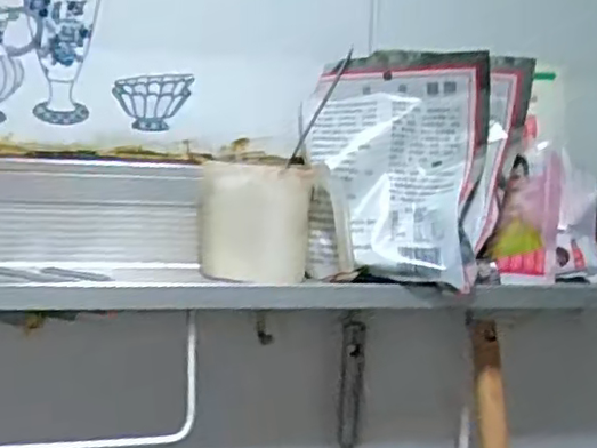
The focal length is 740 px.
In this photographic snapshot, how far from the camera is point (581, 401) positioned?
0.946 m

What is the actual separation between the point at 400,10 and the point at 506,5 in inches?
6.95

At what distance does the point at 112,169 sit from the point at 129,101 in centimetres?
6.1

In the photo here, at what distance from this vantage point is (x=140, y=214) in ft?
2.113

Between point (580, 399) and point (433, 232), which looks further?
point (580, 399)

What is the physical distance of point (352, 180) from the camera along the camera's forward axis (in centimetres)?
59.7

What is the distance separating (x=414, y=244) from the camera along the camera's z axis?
1.899 ft

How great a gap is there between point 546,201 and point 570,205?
70 mm

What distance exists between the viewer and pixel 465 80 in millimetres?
595

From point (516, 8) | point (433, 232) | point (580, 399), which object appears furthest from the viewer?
point (516, 8)

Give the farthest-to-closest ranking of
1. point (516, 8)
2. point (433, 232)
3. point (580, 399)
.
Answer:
1. point (516, 8)
2. point (580, 399)
3. point (433, 232)

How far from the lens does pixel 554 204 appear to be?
0.624 m

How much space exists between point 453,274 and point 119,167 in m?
0.293

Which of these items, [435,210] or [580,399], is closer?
[435,210]

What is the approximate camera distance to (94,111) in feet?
2.076

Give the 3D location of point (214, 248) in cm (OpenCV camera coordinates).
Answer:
(-6.8, 2.0, 59.5)

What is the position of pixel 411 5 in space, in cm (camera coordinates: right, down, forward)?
(17.7, -34.3, 117.1)

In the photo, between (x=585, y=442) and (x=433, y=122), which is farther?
(x=585, y=442)

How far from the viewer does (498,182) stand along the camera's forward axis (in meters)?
0.595

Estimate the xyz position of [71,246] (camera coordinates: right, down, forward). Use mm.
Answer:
(-199, 20, 646)

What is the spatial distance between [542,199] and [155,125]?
13.16 inches

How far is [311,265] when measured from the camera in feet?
1.951

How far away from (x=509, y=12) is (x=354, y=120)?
574mm
